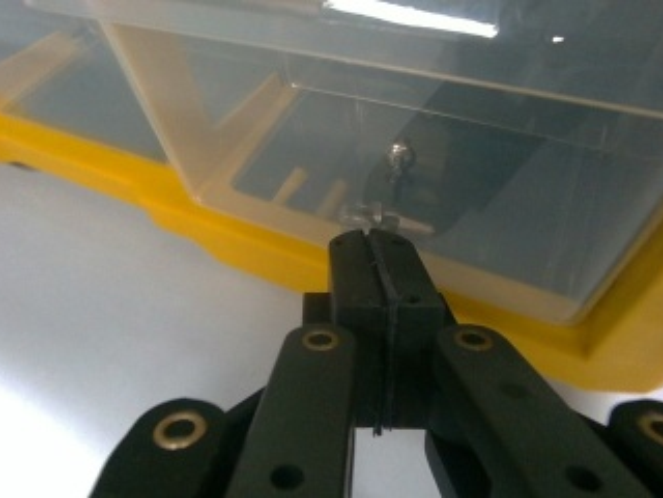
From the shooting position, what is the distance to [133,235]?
172 millimetres

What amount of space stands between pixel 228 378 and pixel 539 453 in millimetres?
100

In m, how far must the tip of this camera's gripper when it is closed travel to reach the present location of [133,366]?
0.08

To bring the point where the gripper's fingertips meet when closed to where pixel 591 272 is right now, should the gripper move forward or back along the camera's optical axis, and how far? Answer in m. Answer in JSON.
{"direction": "back", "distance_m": 0.031}

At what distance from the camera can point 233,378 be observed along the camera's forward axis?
0.13 m

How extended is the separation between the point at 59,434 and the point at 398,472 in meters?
0.10

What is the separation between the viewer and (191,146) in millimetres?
126

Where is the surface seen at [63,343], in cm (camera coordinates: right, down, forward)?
(-8.8, 3.1, 14.7)

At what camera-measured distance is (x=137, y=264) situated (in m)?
0.16

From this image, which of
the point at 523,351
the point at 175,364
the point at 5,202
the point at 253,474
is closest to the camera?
the point at 253,474

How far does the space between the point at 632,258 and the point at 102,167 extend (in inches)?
6.34

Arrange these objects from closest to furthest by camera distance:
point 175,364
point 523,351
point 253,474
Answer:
point 253,474 < point 523,351 < point 175,364

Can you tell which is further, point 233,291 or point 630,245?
point 233,291

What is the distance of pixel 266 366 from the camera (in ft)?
0.44

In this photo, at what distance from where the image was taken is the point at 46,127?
0.580 feet

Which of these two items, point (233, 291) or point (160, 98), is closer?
point (160, 98)

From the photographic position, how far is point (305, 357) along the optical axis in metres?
0.07

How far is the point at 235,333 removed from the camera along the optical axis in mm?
143

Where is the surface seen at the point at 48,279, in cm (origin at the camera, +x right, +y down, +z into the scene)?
(-10.4, 1.1, 16.3)

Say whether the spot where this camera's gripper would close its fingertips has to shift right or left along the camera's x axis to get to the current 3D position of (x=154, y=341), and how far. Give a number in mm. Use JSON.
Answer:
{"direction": "left", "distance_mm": 64}

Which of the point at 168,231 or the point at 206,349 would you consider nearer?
the point at 206,349

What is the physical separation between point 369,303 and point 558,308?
0.175ft

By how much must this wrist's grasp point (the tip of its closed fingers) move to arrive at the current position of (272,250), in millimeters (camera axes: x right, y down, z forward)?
(-25, -6, 18)

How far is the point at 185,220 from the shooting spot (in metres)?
0.14

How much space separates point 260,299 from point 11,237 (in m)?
0.11

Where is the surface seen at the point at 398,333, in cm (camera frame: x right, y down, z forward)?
(1.1, 1.4, 7.6)

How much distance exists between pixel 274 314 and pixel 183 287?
1.39 inches
